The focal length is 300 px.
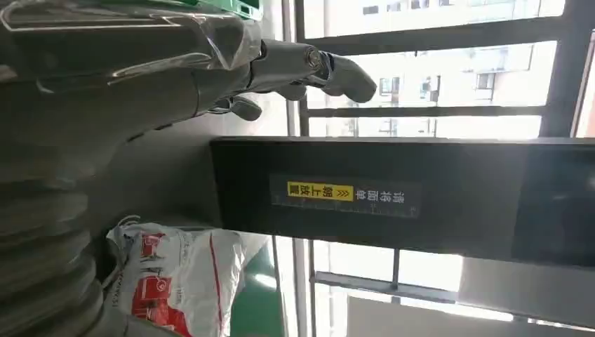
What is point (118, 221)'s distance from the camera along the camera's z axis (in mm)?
301

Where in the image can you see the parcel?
(175, 280)

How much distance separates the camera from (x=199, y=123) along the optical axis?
0.447 m

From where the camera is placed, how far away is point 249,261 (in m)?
0.664
